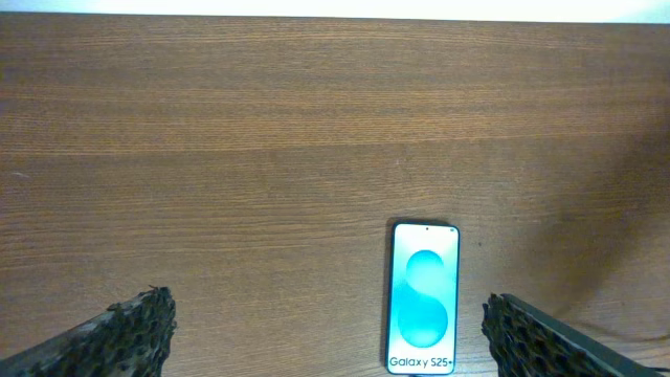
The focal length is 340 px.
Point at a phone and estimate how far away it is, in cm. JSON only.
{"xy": [424, 244], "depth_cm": 37.1}
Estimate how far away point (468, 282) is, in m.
0.383
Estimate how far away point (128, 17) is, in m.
0.357
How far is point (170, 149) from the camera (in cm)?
35.1
